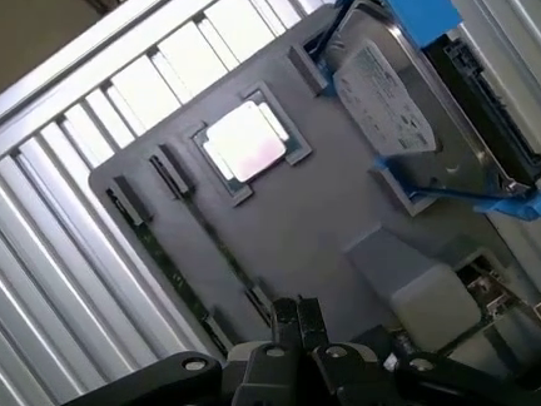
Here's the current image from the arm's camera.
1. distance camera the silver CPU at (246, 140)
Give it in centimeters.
31.4 centimeters or so.
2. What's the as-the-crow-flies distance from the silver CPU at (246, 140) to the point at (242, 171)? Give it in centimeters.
Somewhere around 1.9 centimeters.
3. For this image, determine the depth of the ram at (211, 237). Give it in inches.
It's about 13.1 inches away.
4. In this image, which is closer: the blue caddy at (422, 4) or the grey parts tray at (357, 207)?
It's the blue caddy.
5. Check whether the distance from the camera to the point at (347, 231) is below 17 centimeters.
No
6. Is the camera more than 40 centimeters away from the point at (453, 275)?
No
